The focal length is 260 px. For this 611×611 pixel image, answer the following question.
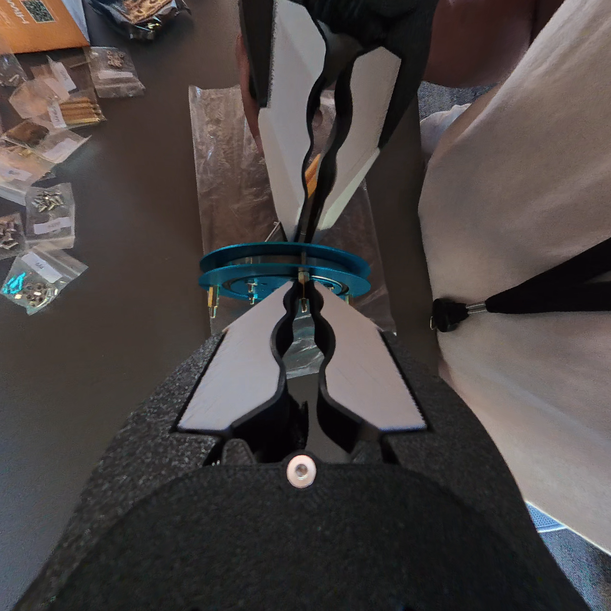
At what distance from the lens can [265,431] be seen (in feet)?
0.233

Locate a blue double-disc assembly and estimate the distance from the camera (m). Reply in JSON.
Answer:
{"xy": [284, 266], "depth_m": 0.132}

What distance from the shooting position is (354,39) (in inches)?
5.20

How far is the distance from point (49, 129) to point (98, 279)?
15.4cm

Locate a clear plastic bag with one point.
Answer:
[231, 165]

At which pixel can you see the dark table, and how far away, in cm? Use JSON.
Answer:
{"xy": [132, 248], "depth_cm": 23.8}

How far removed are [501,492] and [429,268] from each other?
0.241m

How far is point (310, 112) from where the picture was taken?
124mm

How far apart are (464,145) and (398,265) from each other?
0.367 ft

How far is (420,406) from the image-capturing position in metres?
0.069

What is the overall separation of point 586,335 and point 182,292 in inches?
11.32

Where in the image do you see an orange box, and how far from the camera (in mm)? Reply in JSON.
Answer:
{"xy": [36, 26], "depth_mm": 236}

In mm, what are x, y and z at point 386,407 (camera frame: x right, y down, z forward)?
(21, 27, 68)

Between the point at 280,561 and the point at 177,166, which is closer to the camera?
the point at 280,561

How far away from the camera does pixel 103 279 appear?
0.230 metres

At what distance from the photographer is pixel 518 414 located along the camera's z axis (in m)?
0.184

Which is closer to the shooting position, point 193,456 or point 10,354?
point 193,456

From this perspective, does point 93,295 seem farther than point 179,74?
No

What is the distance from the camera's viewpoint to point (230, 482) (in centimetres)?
5.0

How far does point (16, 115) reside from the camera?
242 mm

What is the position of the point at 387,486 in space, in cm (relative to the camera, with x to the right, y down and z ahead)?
(1.6, 3.5, 4.9)
